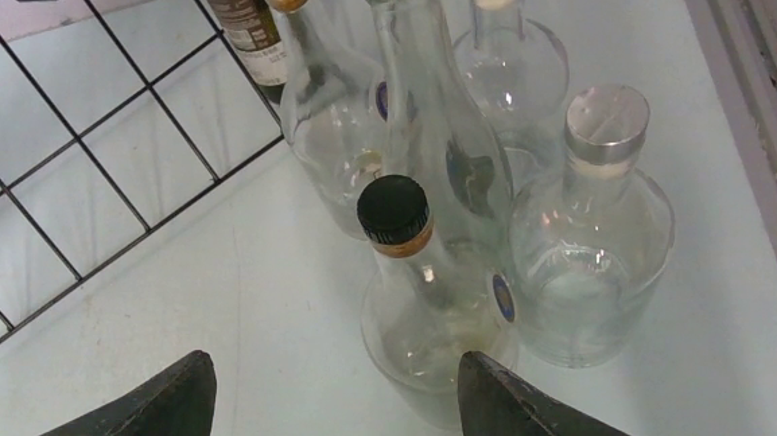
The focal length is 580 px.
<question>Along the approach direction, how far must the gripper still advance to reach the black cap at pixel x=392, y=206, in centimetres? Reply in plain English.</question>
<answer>I'd say 9.0 centimetres.</answer>
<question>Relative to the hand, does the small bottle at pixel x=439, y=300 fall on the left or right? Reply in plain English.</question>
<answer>The small bottle at pixel x=439, y=300? right.</answer>
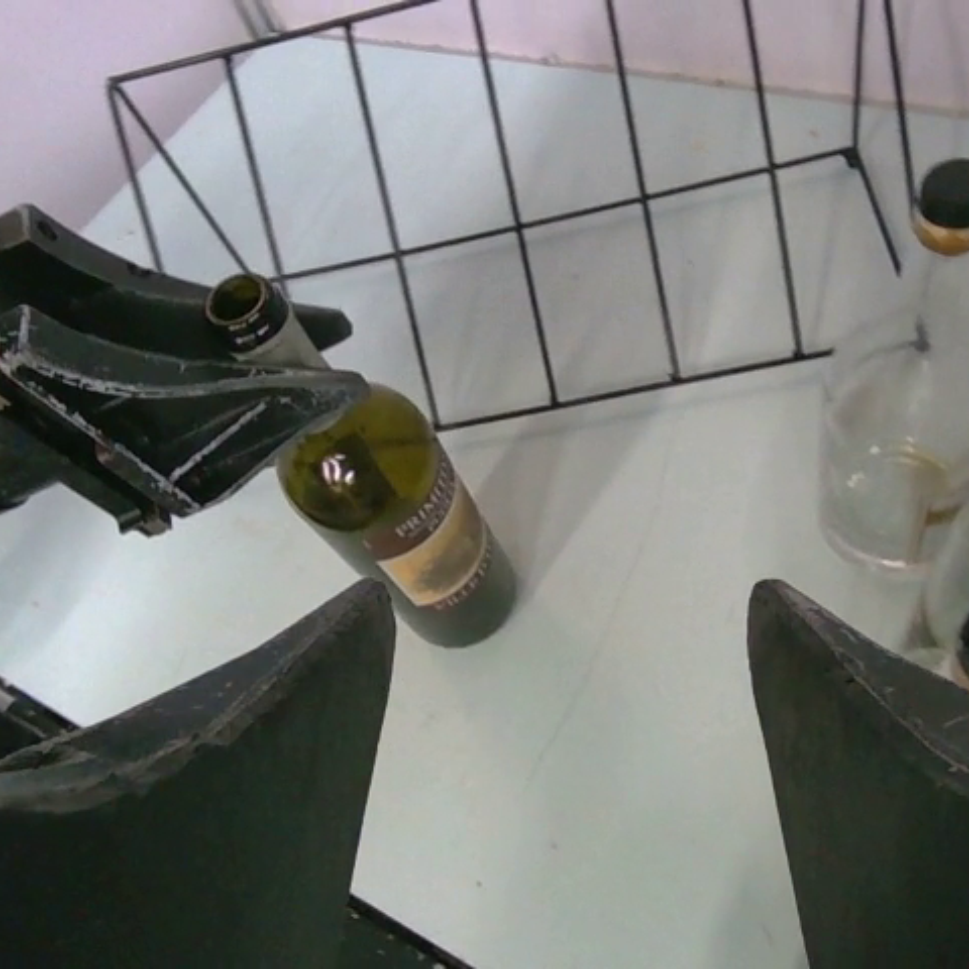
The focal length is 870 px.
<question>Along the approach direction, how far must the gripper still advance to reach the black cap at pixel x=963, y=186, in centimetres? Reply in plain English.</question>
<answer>I'd say 20.6 centimetres.</answer>
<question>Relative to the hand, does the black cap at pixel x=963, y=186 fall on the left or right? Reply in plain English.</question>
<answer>The black cap at pixel x=963, y=186? right.</answer>
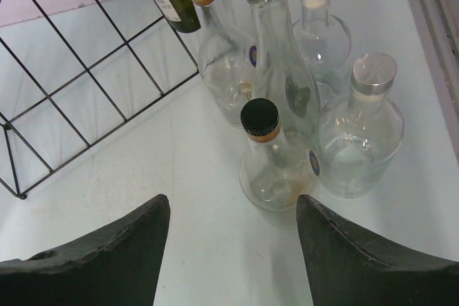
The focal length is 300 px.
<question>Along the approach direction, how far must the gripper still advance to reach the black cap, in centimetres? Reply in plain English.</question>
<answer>I'd say 8.5 centimetres.</answer>
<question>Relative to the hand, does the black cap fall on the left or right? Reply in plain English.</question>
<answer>The black cap? right.</answer>
